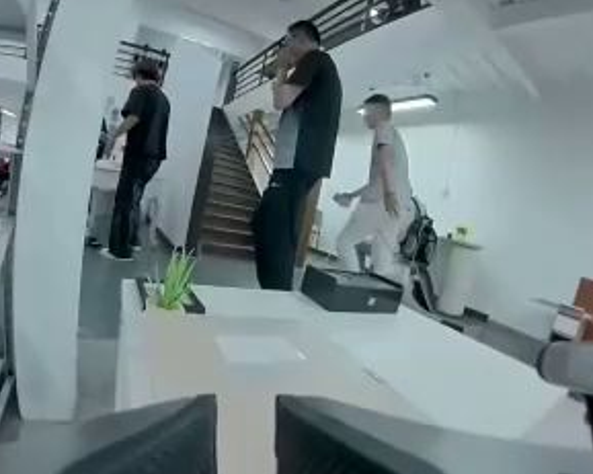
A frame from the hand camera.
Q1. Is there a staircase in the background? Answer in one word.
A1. Yes

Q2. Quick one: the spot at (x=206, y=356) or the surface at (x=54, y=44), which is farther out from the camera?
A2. The surface at (x=54, y=44).

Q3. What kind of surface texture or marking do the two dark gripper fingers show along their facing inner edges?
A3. Fine ridges

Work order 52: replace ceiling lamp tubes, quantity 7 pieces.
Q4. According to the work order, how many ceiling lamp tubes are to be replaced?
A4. 7 pieces

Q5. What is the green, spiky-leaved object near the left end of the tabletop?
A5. It is a small potted plant.

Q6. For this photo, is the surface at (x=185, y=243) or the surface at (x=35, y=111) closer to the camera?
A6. The surface at (x=35, y=111).

